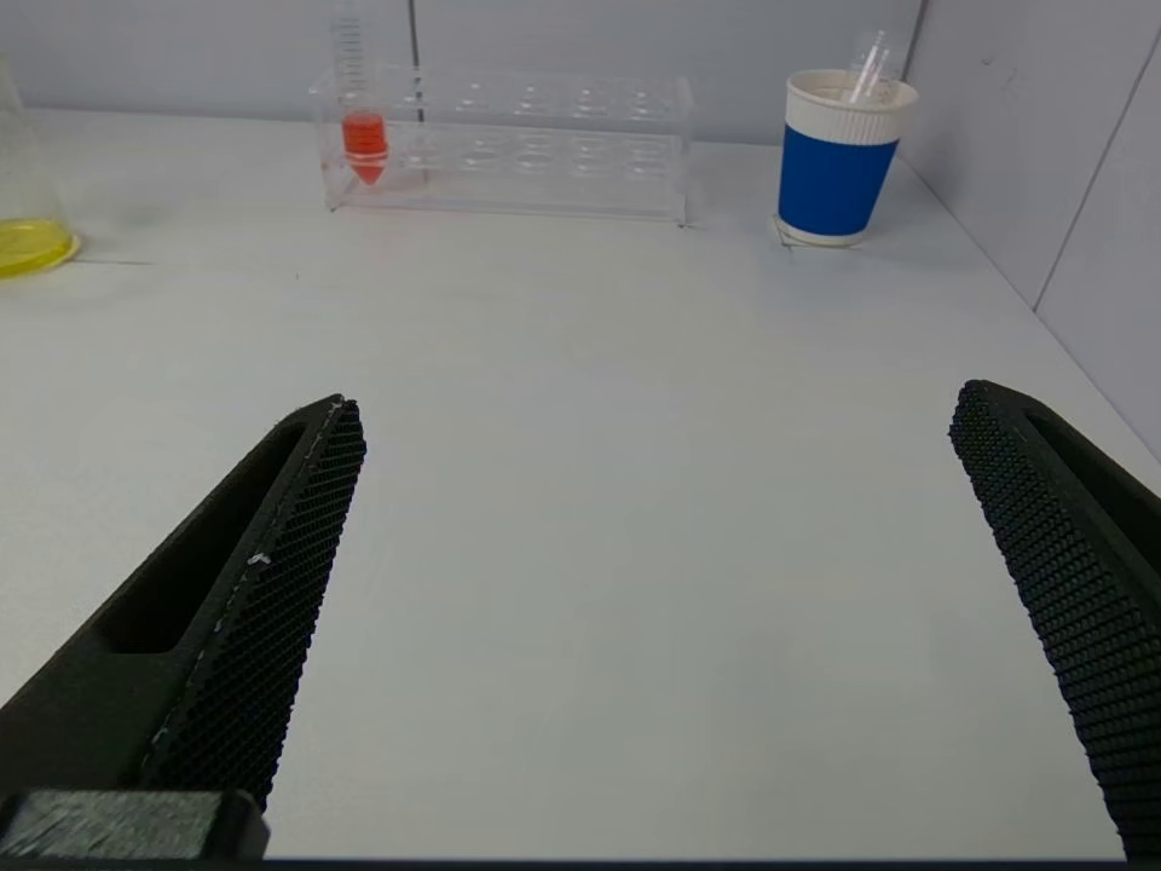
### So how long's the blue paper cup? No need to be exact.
4 in

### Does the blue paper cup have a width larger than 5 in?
No

